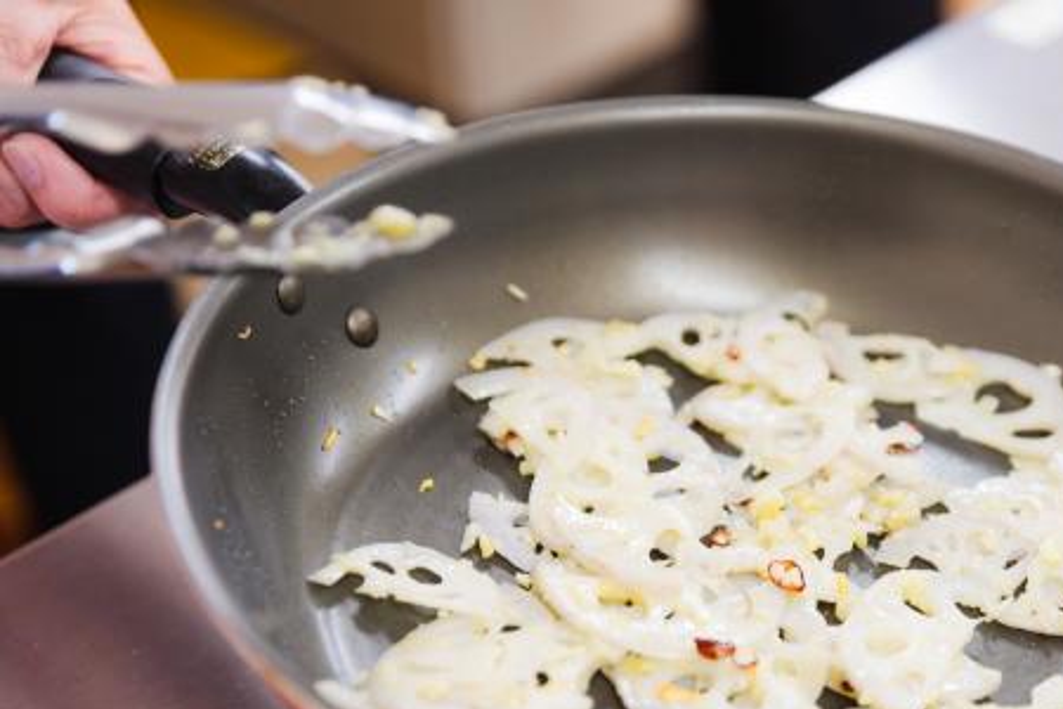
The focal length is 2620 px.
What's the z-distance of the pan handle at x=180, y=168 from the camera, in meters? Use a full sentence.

The pan handle at x=180, y=168 lies at roughly 0.572 m from the camera.

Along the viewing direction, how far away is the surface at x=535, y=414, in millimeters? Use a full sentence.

The surface at x=535, y=414 appears at a camera distance of 626 mm.

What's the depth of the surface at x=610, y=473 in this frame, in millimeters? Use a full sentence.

The camera is separated from the surface at x=610, y=473 by 616 mm.

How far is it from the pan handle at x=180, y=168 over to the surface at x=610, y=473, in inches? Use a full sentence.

Taking depth into account, the pan handle at x=180, y=168 and the surface at x=610, y=473 are 4.8 in apart.

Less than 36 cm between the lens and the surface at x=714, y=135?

No

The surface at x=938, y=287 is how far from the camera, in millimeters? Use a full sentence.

From the viewpoint of this photo, the surface at x=938, y=287 is 667 mm away.

